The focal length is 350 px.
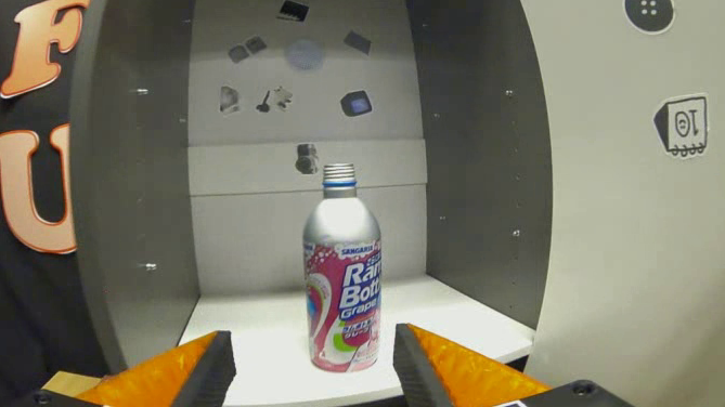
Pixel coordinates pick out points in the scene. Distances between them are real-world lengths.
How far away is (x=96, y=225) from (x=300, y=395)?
0.20 metres

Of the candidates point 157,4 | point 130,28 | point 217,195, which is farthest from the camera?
point 217,195

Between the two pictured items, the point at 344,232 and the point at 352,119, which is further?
the point at 352,119

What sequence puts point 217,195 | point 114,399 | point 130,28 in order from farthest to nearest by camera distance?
point 217,195 → point 130,28 → point 114,399

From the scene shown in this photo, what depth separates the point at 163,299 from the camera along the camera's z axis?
280mm

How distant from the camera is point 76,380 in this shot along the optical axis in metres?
0.53

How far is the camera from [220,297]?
46.0cm

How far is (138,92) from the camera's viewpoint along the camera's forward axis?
9.24 inches

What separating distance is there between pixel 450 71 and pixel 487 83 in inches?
3.49

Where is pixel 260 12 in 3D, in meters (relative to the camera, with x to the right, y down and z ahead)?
(-0.151, -0.339, 0.455)

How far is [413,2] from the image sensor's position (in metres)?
0.49

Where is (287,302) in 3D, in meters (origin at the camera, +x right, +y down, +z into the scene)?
(-0.097, 0.154, 0.450)

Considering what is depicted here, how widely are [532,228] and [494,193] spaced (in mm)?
77

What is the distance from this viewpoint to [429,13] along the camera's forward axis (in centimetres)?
45.7

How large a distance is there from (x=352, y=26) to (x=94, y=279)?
1.746 feet

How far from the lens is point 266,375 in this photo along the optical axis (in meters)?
0.26

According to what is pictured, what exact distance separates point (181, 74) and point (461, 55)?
371 mm

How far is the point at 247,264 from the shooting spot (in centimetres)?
47.7

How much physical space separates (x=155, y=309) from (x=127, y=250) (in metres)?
0.08

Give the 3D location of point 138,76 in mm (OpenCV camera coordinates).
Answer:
(-185, -119, 230)

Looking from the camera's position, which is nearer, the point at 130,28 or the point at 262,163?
the point at 130,28

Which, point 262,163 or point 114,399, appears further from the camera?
point 262,163

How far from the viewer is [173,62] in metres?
0.34
